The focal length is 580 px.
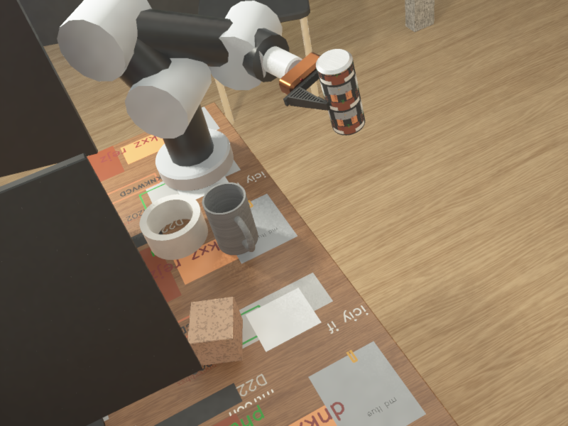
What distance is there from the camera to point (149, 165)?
1095mm

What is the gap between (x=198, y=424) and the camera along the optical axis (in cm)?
72.7

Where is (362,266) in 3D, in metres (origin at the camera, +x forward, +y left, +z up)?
(1.885, -0.255, -0.174)

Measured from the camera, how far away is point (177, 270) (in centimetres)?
90.6

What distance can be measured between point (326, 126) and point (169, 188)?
4.766 ft

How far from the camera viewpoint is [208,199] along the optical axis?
2.893ft

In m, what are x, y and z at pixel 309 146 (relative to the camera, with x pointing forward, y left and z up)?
(2.335, -0.104, 0.267)

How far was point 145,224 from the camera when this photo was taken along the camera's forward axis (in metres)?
0.92

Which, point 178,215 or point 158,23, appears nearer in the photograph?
point 158,23

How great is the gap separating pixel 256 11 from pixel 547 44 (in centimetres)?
199.8

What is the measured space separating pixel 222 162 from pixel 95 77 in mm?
252

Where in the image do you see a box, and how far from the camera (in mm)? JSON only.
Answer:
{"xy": [216, 331], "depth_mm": 749}

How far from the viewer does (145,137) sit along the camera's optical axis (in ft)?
3.80

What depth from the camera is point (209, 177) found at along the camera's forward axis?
1.01m

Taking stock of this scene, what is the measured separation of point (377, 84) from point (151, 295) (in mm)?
2167

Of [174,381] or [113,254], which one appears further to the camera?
[174,381]

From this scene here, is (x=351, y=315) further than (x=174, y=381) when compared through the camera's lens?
Yes

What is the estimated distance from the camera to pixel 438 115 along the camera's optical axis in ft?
7.66
